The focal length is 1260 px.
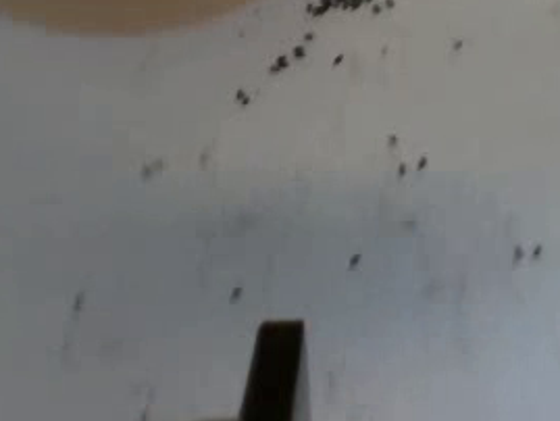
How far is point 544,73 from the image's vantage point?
0.357 metres

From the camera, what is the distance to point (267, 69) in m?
0.365

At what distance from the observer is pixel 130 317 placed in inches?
13.57

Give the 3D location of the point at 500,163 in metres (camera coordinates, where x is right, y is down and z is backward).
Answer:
(0.062, -0.013, -0.350)

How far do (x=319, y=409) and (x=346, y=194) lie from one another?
0.195 feet

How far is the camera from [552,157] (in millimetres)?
349

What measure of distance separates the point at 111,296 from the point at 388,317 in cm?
7.5

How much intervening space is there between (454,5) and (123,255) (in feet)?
0.395

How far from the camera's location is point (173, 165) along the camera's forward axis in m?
0.357

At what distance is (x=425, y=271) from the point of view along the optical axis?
1.121 feet

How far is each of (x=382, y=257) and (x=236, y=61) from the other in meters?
0.073

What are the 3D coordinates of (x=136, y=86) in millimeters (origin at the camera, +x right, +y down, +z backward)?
(-42, -36, -366)

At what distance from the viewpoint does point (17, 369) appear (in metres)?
0.343

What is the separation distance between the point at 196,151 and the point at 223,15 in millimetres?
44

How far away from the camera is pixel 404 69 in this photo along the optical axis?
0.361 m

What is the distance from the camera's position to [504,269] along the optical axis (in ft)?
1.116

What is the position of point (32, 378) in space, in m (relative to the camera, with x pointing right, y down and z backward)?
(-0.065, 0.044, -0.342)

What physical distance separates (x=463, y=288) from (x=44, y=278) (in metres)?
0.114
